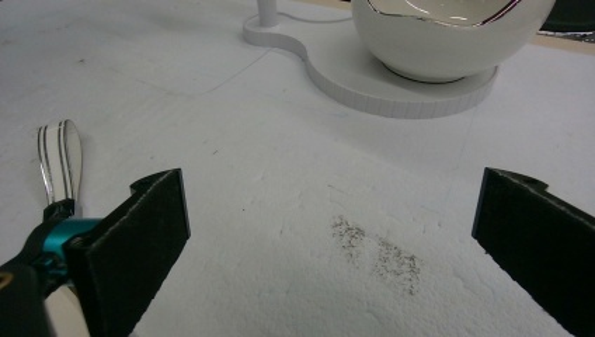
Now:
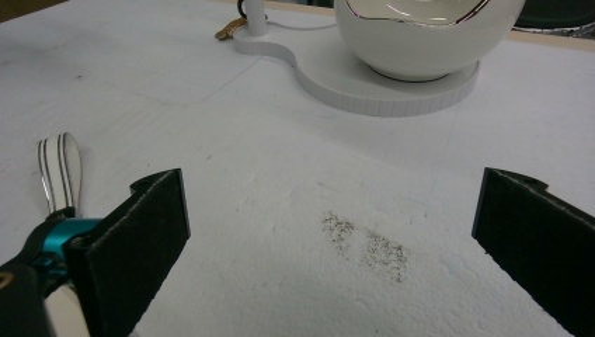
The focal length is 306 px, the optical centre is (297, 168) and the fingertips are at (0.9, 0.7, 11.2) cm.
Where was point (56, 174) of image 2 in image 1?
[55, 163]
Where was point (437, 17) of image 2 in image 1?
[458, 17]
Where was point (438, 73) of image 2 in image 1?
[455, 75]
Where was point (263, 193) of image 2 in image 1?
[270, 193]
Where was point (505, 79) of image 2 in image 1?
[524, 84]
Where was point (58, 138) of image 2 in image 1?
[59, 125]
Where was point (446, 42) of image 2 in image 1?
[468, 44]
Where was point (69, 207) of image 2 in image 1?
[68, 198]
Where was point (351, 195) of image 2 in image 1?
[362, 200]
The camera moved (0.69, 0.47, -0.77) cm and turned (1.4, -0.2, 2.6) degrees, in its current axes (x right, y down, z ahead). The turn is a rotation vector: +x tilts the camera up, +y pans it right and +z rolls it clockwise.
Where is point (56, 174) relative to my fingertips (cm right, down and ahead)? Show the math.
Match in image 1: (55, 163)
Lens distortion: small
Corrected for the turn = (55, 163) rotated by (-1.4, 0.2, -2.6) degrees = (57, 181)
Parallax in y = 181 − 174 = 7 px, too small to triangulate
Estimated depth ≈ 19.9 cm
Right of the camera = (x − centre x) × depth ÷ focal length = (56 − 297) × 19.9 ÷ 306 = -15.7 cm
Down from the camera = (y − centre y) × depth ÷ focal length = (174 − 168) × 19.9 ÷ 306 = 0.4 cm
Offset = (right, down, depth) − fingertips = (-15.7, 0.4, 19.9) − (0.9, 0.7, 11.2) = (-16.6, -0.3, 8.7) cm
If I closed now, would that point be between the fingertips? no
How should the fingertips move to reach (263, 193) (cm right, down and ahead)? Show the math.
Match in image 1: (270, 193)
Lens distortion: small
Corrected for the turn = (270, 193) rotated by (-1.4, 0.2, -2.6) degrees = (272, 202)
Parallax in x = 272 − 263 = 9 px, too small to triangulate
Estimated depth ≈ 19.5 cm
Right of the camera = (x − centre x) × depth ÷ focal length = (263 − 297) × 19.5 ÷ 306 = -2.2 cm
Down from the camera = (y − centre y) × depth ÷ focal length = (193 − 168) × 19.5 ÷ 306 = 1.6 cm
Offset = (right, down, depth) − fingertips = (-2.2, 1.6, 19.5) − (0.9, 0.7, 11.2) = (-3.1, 0.9, 8.3) cm
If I closed now, would that point be between the fingertips? no
